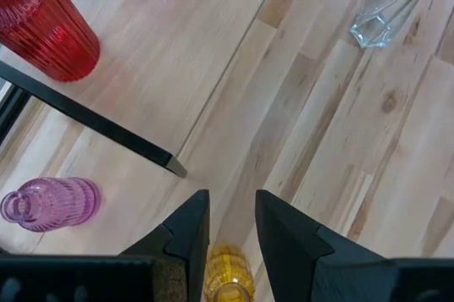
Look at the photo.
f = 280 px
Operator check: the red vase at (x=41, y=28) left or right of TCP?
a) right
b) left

b

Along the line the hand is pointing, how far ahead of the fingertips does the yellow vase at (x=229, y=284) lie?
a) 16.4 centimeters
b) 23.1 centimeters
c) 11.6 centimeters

c

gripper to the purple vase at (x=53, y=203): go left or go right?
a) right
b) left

b

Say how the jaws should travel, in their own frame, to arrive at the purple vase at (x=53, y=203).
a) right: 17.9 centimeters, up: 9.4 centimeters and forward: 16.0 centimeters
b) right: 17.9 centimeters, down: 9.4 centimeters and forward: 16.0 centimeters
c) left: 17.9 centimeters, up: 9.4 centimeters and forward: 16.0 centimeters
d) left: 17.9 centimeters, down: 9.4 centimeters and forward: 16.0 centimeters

d

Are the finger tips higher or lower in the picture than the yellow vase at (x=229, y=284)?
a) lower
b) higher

b

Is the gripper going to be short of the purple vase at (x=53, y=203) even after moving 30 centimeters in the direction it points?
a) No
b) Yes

a

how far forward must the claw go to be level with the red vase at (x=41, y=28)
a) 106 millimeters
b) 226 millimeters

a

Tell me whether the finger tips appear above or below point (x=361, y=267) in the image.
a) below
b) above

b

